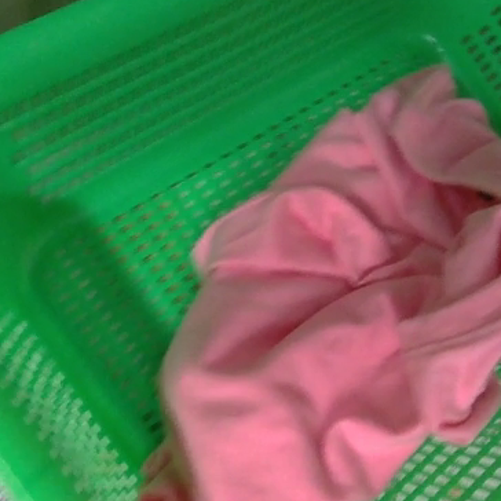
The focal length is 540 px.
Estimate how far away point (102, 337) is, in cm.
27.0
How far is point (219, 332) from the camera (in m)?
0.242
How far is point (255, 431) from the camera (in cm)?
21.8
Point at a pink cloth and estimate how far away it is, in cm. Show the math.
Location: (372, 286)
Edge pixels: (234, 210), (432, 433)
Span in pixels = sqrt((432 - 234)^2 + (433 - 210)^2) = 298 px
Physical span ≈ 14.4 cm
Distance from the camera = focal length * physical span / span in pixels = 540 * 14.4 / 298 = 26.1 cm
